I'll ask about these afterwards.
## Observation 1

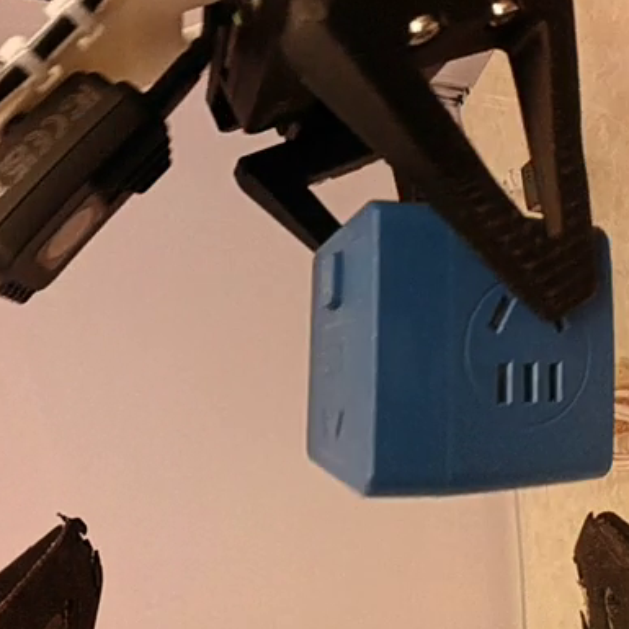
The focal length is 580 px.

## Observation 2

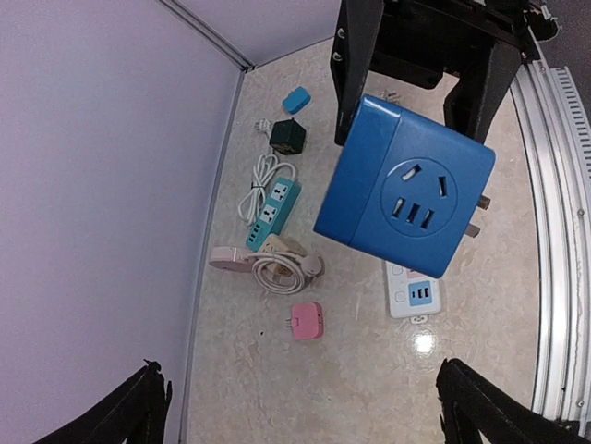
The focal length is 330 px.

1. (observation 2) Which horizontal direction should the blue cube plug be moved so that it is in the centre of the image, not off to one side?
Left
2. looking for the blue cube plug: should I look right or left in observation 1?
Right
